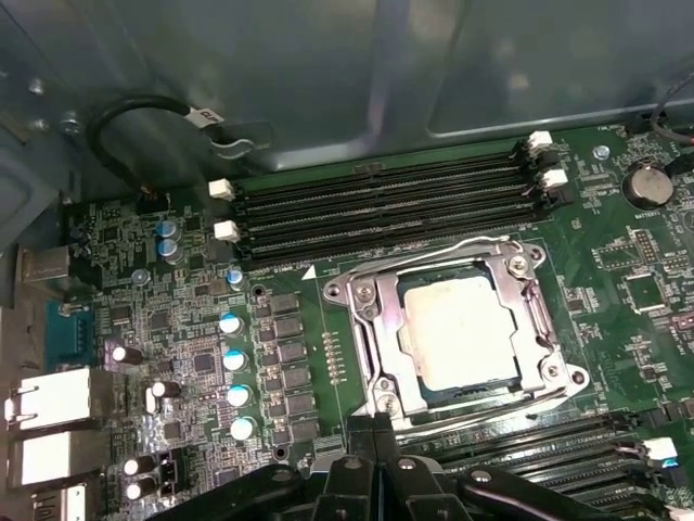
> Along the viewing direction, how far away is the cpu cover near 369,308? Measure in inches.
Relative to the camera, the cpu cover near 369,308 sits at a depth of 7.2 in.
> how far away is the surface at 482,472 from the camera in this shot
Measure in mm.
From where the picture was taken, the surface at 482,472 is about 106 mm away.
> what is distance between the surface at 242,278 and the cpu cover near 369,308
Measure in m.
As the crow flies, the surface at 242,278 to the cpu cover near 369,308 is 0.055 m.
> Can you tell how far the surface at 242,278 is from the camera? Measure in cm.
From where the picture was taken, the surface at 242,278 is about 18.1 cm away.
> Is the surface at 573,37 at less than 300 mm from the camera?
Yes
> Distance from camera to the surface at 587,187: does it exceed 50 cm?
No
